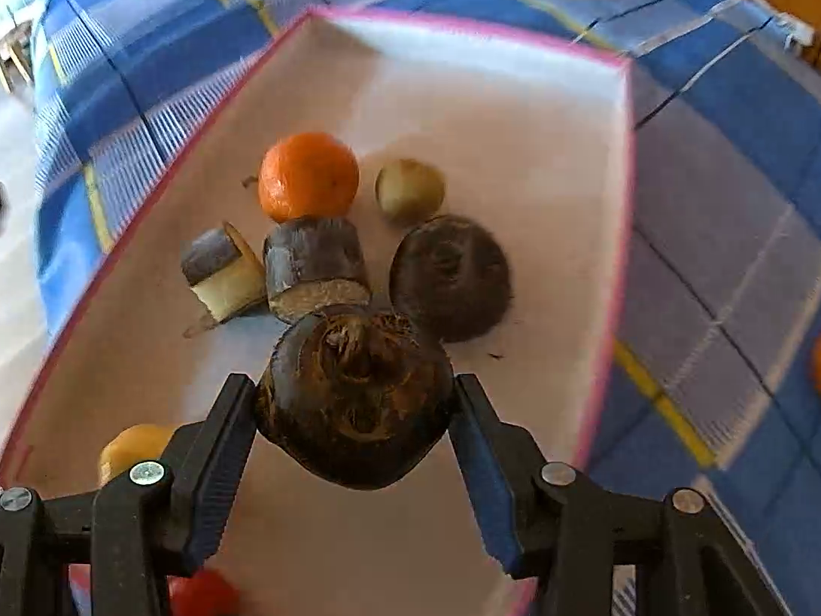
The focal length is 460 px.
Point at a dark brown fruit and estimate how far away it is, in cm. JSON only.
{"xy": [354, 394], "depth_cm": 9.8}
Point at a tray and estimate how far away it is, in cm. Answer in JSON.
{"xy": [375, 599], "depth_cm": 12.1}
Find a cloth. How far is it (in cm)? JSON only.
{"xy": [734, 293], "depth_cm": 15.4}
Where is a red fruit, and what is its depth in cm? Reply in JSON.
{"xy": [203, 599], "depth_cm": 11.1}
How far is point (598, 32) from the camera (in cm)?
24.7
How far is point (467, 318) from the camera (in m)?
0.15
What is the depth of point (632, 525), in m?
0.06
